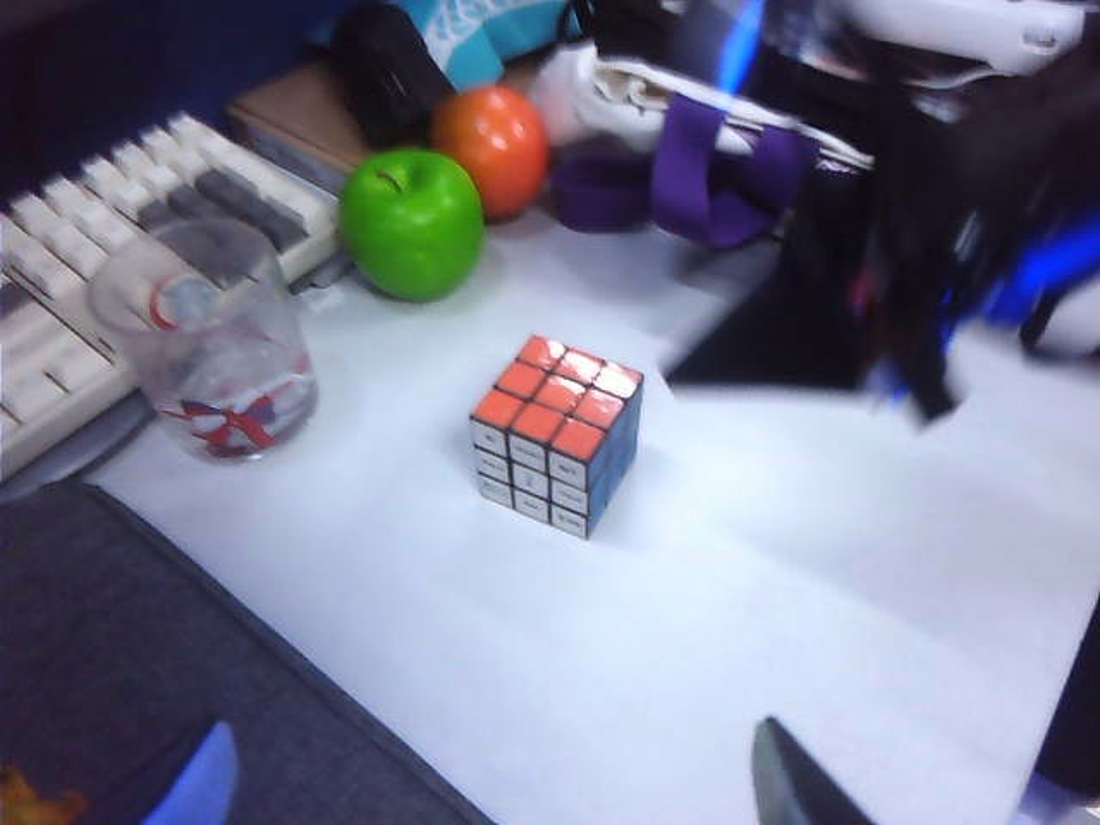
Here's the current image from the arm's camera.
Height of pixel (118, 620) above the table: 0.9 inches.
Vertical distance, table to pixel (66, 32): 4.6 inches.
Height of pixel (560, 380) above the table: 2.3 inches.
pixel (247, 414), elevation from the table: 1.3 inches.
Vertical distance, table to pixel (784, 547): 0.0 inches.
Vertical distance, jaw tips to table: 8.3 inches.
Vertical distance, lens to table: 12.1 inches.
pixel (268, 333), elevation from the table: 2.7 inches.
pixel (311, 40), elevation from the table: 1.9 inches.
